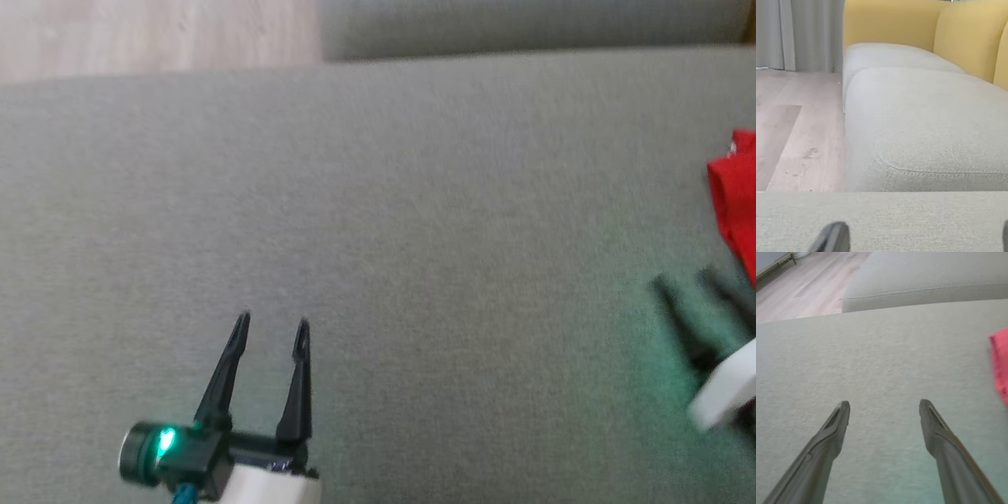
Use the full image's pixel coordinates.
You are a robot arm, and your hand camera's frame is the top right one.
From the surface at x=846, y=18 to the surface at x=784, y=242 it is 9.0 feet.
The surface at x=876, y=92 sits 3.6 feet from the camera.
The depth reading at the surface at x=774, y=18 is 11.8 feet.
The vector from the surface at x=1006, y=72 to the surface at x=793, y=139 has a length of 3.1 feet.
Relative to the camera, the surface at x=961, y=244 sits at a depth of 1.0 feet.
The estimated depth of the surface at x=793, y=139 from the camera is 5.8 feet.
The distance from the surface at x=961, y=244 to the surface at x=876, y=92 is 2.7 feet.
